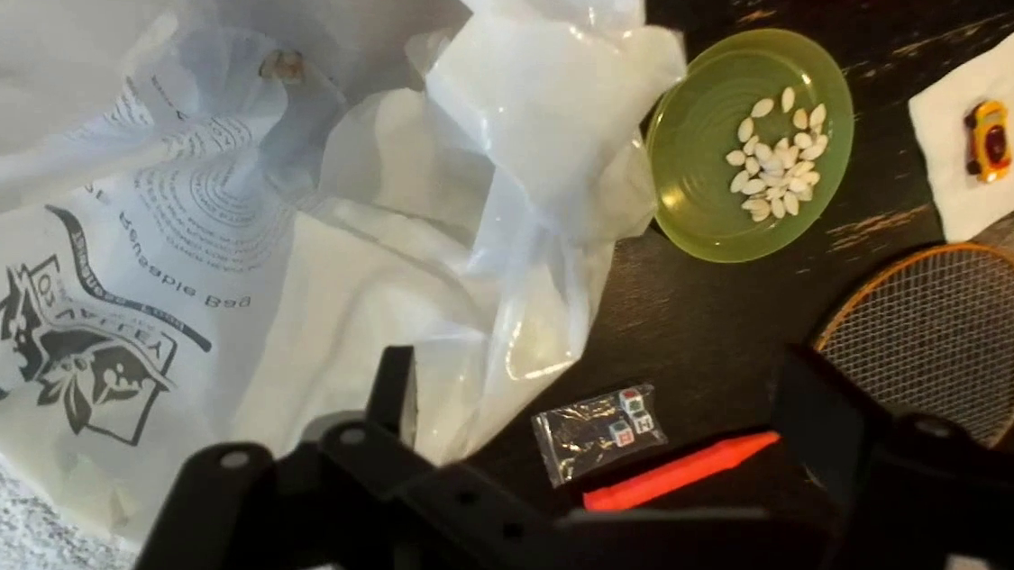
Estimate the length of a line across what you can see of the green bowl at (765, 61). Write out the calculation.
True span ~ 18.8 cm
Edge pixels: (738, 34), (766, 255)
Apparent span = sqrt((766 - 738)**2 + (255 - 34)**2) = 223 px
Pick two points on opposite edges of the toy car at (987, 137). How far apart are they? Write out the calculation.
True span ~ 7.3 cm
Edge pixels: (986, 101), (990, 182)
Apparent span = sqrt((990 - 986)**2 + (182 - 101)**2) = 81 px
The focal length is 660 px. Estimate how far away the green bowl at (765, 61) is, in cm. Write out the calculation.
Depth = focal length * true span / apparent span = 660 * 18.8 / 223 = 55.6 cm
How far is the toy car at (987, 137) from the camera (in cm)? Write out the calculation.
Depth = focal length * true span / apparent span = 660 * 7.3 / 81 = 59.5 cm
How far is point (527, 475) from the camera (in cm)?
61.4
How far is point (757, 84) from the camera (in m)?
0.529
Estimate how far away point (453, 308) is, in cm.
21.8
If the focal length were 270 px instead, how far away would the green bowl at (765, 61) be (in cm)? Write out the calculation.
Depth = focal length * true span / apparent span = 270 * 18.8 / 223 = 22.8 cm
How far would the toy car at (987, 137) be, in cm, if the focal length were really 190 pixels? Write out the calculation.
Depth = focal length * true span / apparent span = 190 * 7.3 / 81 = 17.1 cm
